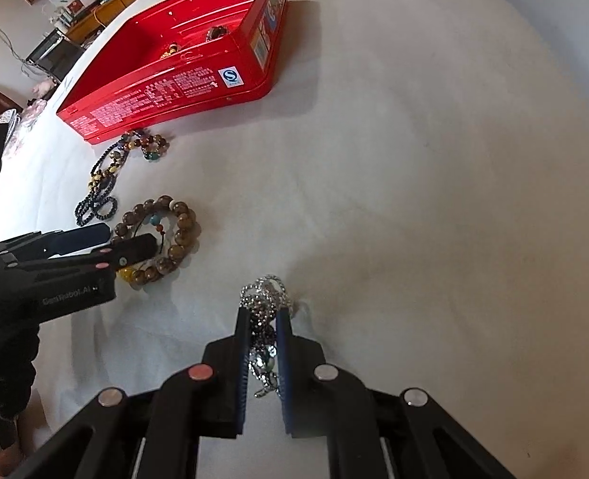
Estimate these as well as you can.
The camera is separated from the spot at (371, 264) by 16 cm.
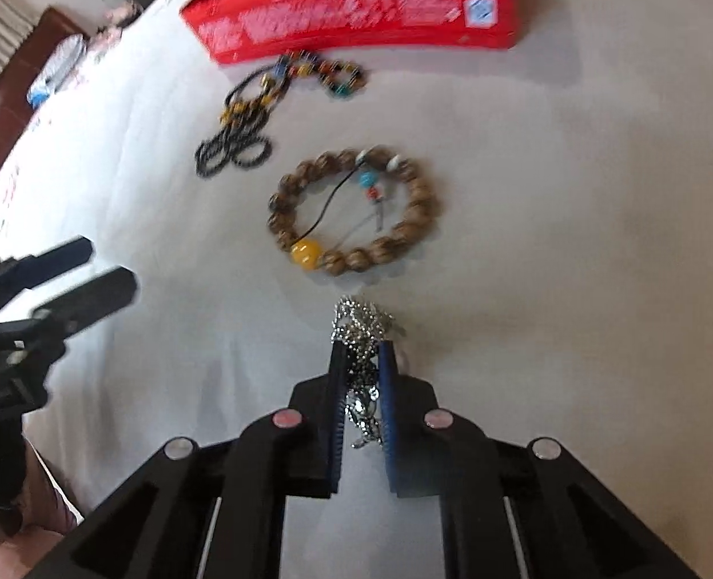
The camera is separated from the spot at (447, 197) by 16 cm.
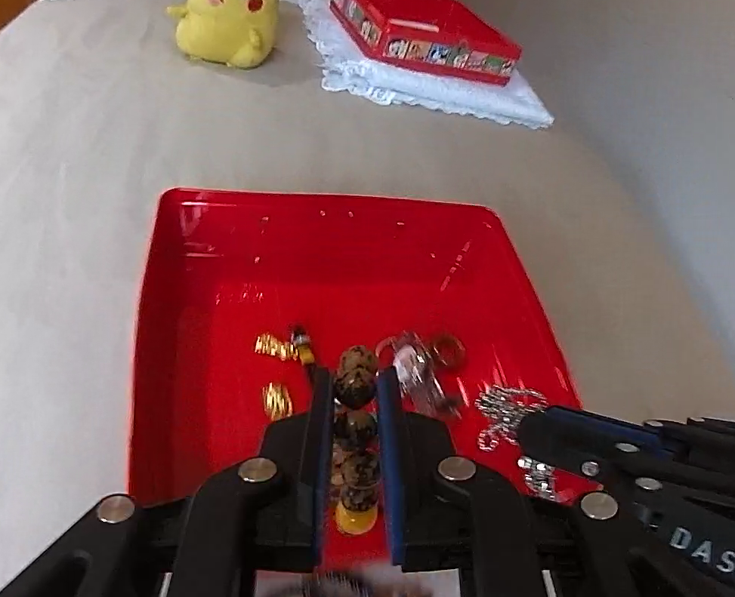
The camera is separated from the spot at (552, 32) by 139 cm.
